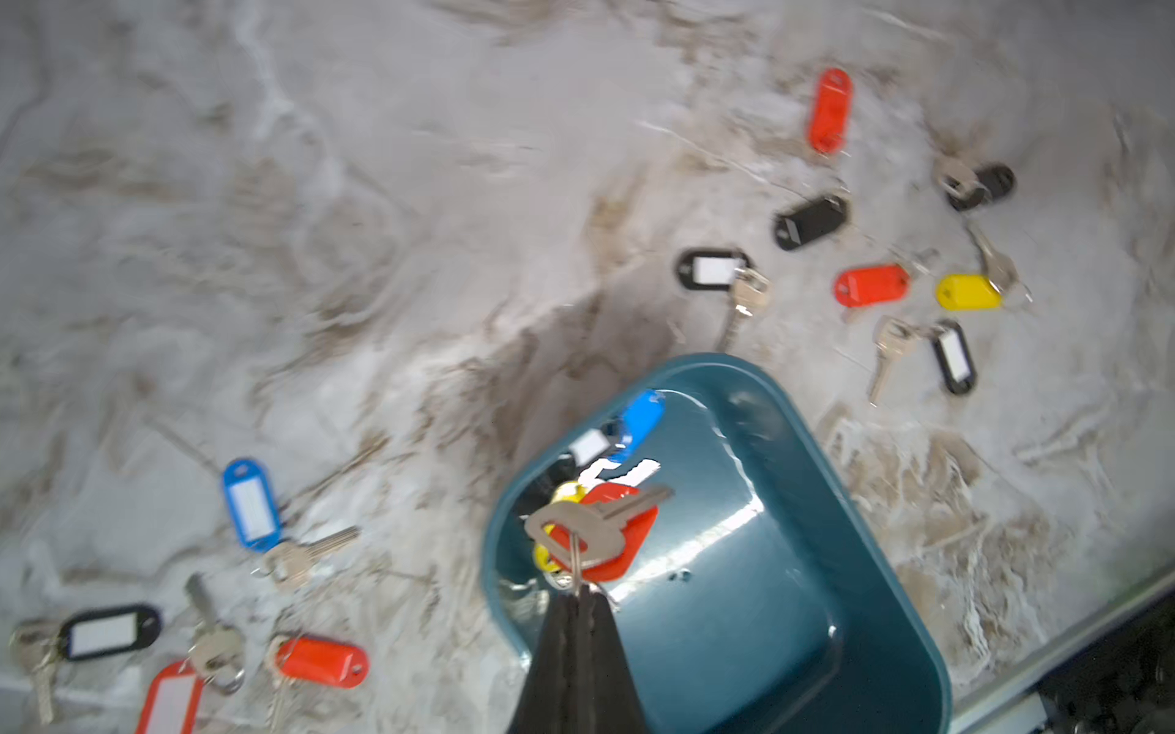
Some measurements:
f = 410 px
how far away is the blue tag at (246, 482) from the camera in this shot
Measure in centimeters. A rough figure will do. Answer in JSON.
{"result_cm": 23}
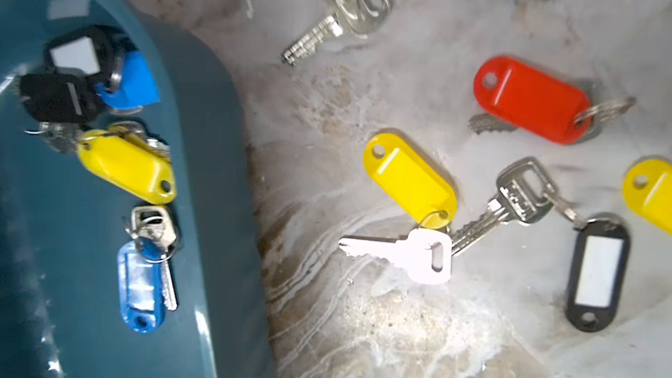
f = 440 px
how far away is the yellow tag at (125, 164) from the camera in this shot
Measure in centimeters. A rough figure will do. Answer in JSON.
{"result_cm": 21}
